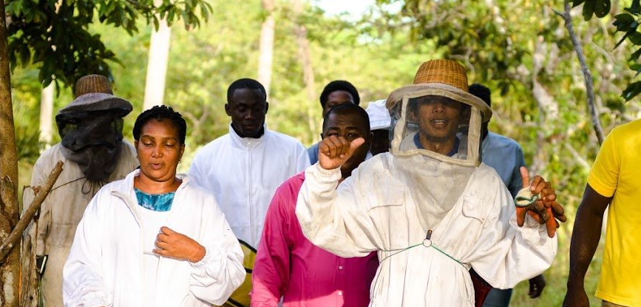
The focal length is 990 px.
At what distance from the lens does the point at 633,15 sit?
631cm

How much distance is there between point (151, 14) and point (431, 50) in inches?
829

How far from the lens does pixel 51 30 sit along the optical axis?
22.8 ft

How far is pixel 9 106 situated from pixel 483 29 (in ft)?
28.7

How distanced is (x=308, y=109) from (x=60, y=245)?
27.0 m

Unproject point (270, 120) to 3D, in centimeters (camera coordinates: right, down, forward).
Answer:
(-172, -112, 3411)

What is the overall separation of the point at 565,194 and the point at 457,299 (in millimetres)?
11077

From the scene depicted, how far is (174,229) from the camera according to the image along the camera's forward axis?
4.65m

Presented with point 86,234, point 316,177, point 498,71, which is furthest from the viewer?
point 498,71

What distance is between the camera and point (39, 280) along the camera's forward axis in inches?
241

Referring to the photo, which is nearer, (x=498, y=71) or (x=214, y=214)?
(x=214, y=214)

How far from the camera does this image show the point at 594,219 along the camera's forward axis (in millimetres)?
4817

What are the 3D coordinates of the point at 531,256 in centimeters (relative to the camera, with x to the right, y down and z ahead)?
(86, 42, 398)

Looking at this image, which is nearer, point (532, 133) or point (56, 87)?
point (56, 87)

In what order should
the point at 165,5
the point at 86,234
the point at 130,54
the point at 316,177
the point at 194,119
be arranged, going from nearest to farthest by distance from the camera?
the point at 316,177 → the point at 86,234 → the point at 165,5 → the point at 130,54 → the point at 194,119

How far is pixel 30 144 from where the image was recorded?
11767 millimetres

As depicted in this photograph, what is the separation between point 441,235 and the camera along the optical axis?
412 centimetres

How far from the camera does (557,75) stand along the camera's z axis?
13.2m

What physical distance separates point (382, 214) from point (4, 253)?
179 cm

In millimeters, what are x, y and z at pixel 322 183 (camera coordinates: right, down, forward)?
(9, 118, 3917)

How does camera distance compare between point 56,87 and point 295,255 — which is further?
point 56,87

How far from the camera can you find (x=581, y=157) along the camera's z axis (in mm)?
13769

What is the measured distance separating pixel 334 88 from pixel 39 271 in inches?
90.2
